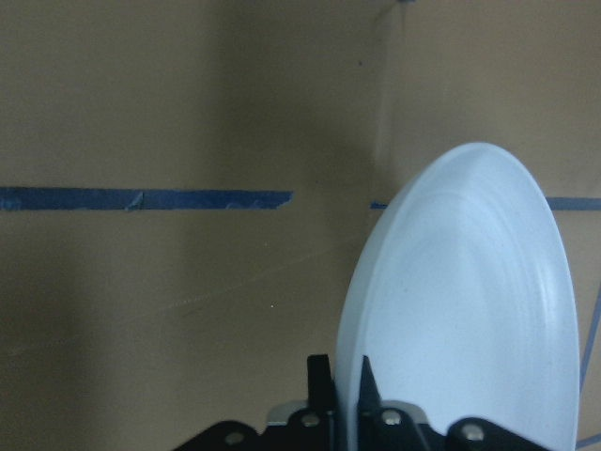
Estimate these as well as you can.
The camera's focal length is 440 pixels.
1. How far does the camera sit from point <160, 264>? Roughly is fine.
22 centimeters.
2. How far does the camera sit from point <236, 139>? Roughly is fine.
22 centimeters.
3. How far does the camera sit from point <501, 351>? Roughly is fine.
24 centimeters.
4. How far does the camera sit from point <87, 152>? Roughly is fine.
19 centimeters.
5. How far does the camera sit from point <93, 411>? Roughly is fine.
22 centimeters.
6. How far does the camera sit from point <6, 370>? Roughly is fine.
20 centimeters.
